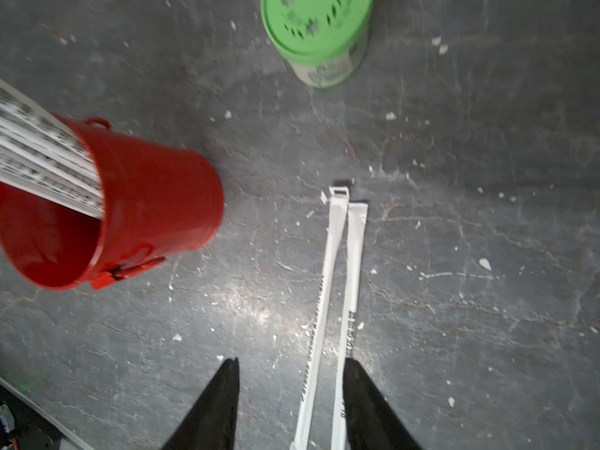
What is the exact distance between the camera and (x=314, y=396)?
23.0cm

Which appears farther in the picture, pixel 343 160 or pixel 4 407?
pixel 4 407

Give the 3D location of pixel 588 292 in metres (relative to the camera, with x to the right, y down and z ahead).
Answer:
(0.191, 0.042, 0.173)

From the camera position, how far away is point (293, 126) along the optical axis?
0.695ft

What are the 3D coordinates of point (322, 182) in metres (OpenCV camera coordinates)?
(0.018, -0.033, 0.211)

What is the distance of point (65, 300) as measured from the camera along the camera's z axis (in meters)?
0.304

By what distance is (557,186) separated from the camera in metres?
0.172

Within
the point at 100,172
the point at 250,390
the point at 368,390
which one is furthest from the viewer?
the point at 250,390

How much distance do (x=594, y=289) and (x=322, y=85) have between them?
0.226 m

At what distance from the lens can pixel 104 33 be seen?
0.822 feet

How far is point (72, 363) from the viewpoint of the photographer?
12.29 inches

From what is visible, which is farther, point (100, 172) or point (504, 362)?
point (504, 362)

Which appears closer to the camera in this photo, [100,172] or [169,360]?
[100,172]

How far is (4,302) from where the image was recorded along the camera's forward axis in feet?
1.102

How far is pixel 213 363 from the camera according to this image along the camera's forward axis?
10.10 inches

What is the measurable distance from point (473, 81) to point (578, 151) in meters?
0.076

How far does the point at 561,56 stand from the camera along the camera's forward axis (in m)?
0.165

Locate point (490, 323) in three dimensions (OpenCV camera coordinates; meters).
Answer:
(0.139, 0.067, 0.190)

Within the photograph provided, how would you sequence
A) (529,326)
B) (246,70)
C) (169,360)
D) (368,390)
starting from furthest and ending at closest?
(169,360) > (246,70) > (529,326) > (368,390)

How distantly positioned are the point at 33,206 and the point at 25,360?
0.321 m

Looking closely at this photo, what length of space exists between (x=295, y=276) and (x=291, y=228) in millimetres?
40

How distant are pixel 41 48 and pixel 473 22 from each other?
42.1cm

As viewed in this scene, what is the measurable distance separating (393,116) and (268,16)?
10.6cm
